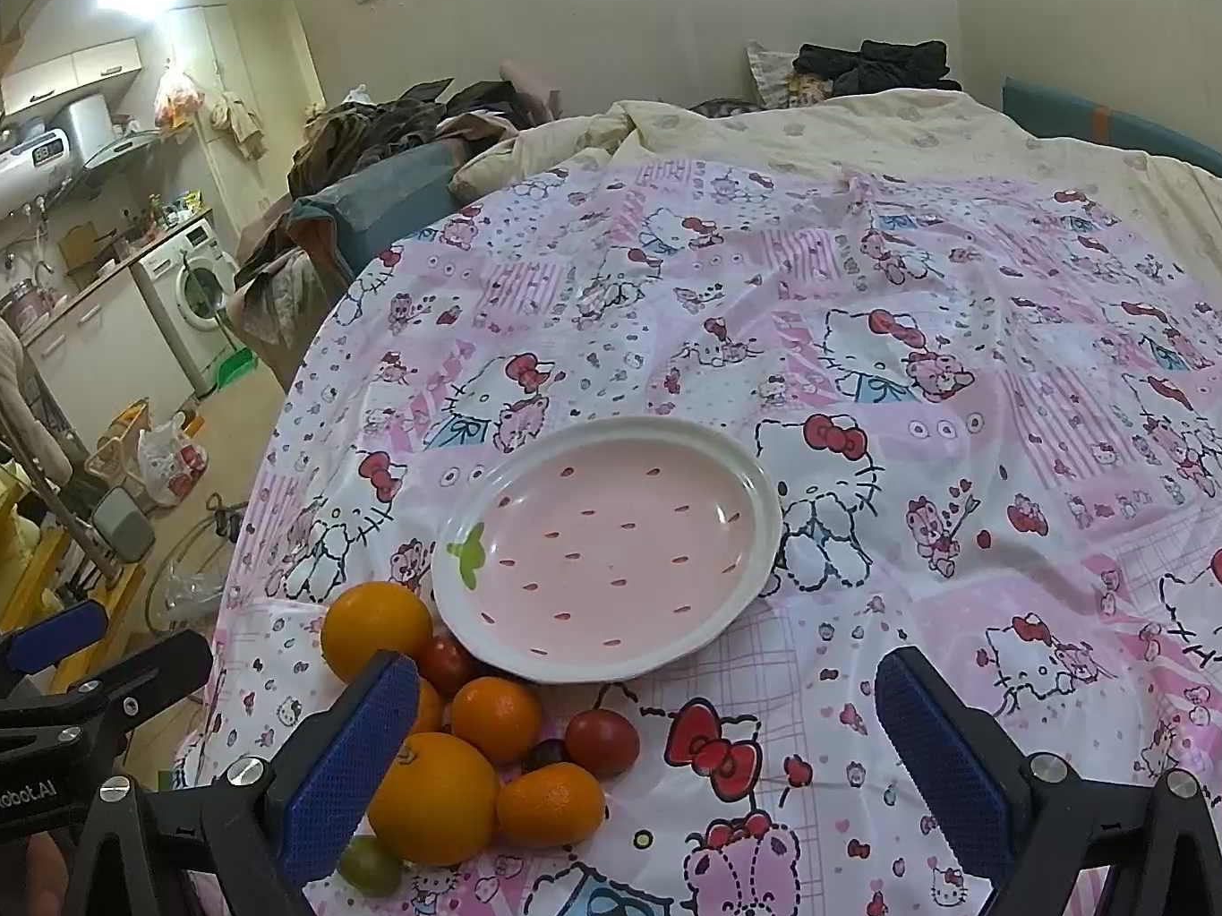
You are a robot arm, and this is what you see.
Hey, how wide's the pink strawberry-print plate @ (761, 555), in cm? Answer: 19.4 cm wide.
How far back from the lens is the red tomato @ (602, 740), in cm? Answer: It's roughly 22.0 cm from the lens.
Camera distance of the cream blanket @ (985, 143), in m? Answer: Approximately 0.811 m.
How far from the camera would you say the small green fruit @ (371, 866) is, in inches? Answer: Its depth is about 6.9 in.
